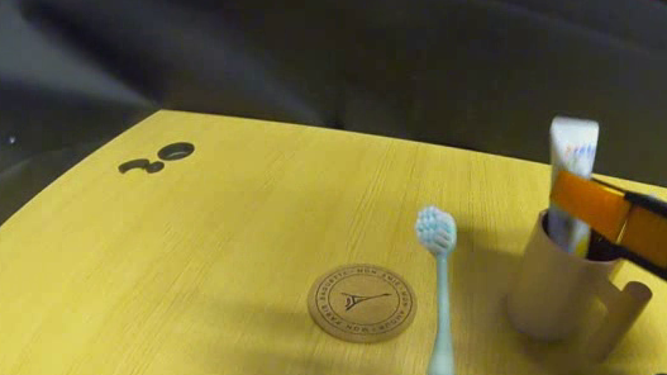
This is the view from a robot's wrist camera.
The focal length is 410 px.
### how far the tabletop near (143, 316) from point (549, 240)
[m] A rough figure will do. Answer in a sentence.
The distance is about 0.32m.

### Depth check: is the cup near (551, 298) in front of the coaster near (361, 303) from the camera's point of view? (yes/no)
Yes.

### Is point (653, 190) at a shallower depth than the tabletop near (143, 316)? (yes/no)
No.

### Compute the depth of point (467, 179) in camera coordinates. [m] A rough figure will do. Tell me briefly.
Estimated at 0.51m.

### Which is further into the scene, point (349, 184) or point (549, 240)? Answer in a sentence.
Point (349, 184) is the farther one.

